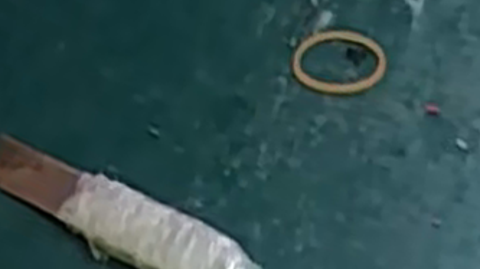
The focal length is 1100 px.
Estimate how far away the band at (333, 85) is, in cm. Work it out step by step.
Edges: (290, 63), (387, 62)
True size: about 3.4 cm
Apparent size = sqrt((387 - 290)^2 + (63 - 62)^2) = 97 px
Distance from the camera = focal length * true size / apparent size = 1100 * 3.4 / 97 = 38.6 cm
